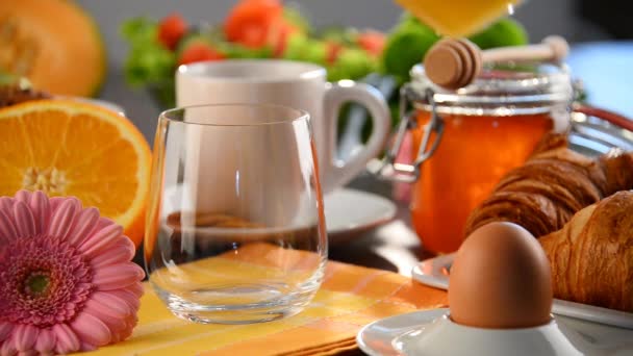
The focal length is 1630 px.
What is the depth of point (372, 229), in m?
0.969
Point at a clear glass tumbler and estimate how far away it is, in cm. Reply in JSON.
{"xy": [234, 212], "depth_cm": 75.6}
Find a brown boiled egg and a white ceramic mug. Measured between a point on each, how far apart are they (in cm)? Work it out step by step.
Brown boiled egg: pixel (501, 279), depth ~ 69.4 cm
White ceramic mug: pixel (290, 95), depth ~ 94.2 cm
Gap across the image ~ 13.0 cm
Depth gap = 94.2 - 69.4 = 24.8 cm
Distance = sqrt(gap across the image**2 + depth gap**2) = sqrt(13.0**2 + 24.8**2) = 28.0 cm
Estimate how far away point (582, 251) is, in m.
0.778
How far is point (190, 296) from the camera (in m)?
0.776
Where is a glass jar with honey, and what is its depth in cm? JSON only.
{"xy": [473, 141], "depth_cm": 91.0}
